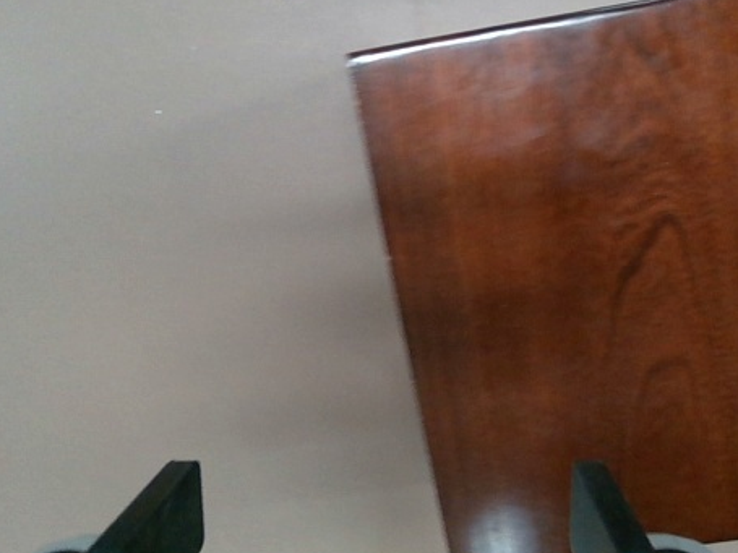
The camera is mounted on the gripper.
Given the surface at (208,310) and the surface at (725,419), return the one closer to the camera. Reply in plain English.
It looks like the surface at (725,419) is nearer.

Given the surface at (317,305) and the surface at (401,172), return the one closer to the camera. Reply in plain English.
It looks like the surface at (401,172) is nearer.

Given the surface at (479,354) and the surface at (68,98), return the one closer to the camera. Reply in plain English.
It looks like the surface at (479,354) is nearer.

